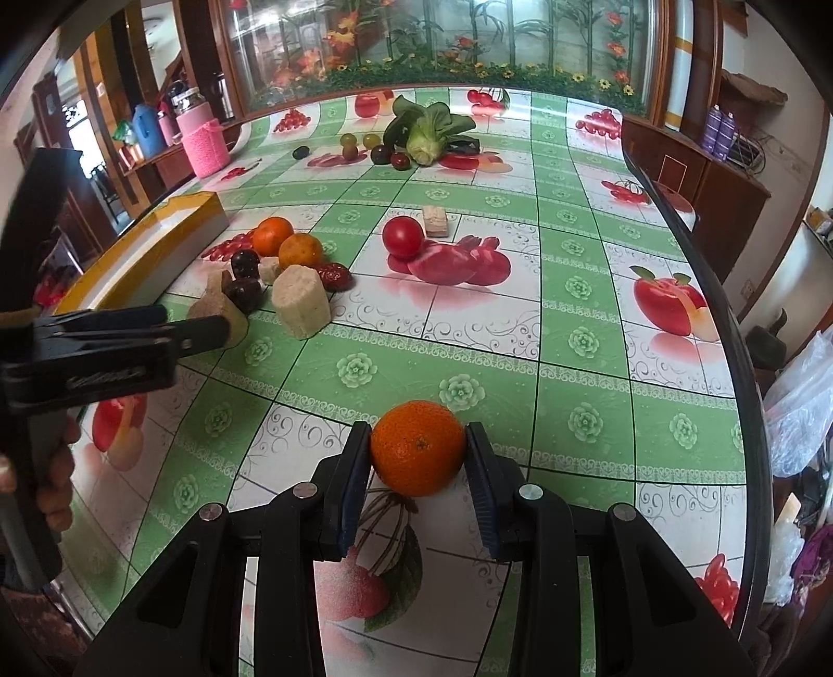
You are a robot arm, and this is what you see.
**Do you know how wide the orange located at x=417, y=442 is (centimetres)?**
3.2 centimetres

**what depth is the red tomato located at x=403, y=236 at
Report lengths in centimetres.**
20.5 centimetres

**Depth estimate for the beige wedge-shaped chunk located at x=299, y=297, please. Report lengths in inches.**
6.5 inches

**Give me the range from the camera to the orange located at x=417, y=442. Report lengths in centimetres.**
9.4 centimetres

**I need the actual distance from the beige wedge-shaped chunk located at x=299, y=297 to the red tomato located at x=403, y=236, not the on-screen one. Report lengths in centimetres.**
8.4 centimetres

